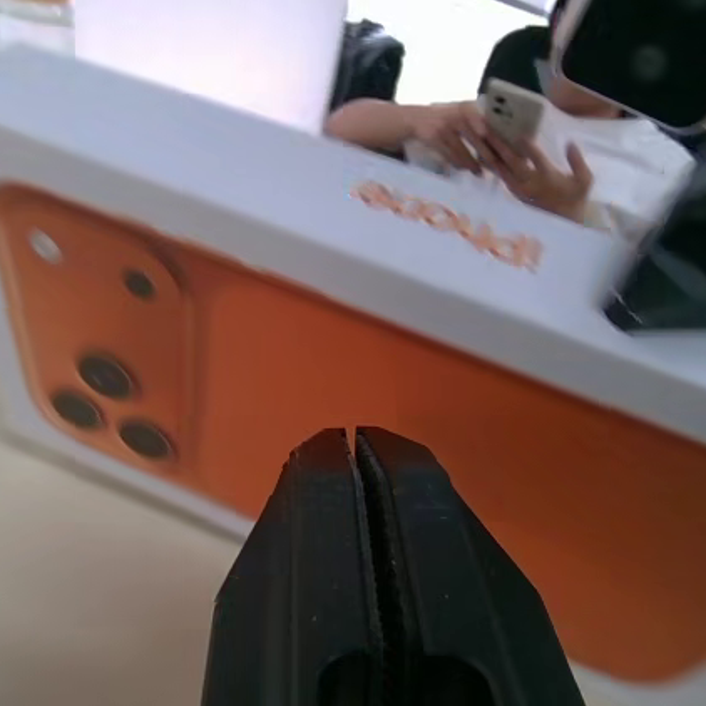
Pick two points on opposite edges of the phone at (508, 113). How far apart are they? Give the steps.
Real size ≈ 6.7 cm
Opposite edges: (486, 104), (539, 125)
Size in the image = √((539 - 486)² + (125 - 104)²) = 57 px
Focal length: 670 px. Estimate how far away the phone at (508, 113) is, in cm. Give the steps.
Distance from the camera = focal length × real size / size in the image = 670 × 6.7 / 57 = 78.8 cm
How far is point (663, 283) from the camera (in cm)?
9.3
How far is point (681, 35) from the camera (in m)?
0.15
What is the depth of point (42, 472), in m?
0.18
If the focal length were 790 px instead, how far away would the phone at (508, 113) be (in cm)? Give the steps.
Distance from the camera = focal length × real size / size in the image = 790 × 6.7 / 57 = 92.9 cm
